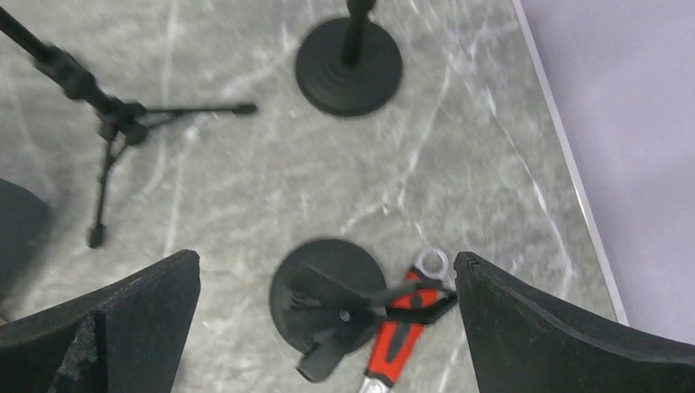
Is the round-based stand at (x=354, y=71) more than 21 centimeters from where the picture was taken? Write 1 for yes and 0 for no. 1
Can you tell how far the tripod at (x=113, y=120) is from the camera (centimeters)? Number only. 35.5
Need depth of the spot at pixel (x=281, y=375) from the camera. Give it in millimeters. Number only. 393
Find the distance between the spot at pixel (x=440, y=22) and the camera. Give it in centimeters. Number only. 47.4
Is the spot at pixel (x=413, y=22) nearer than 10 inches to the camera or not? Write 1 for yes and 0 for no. 0
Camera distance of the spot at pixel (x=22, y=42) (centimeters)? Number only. 24.9
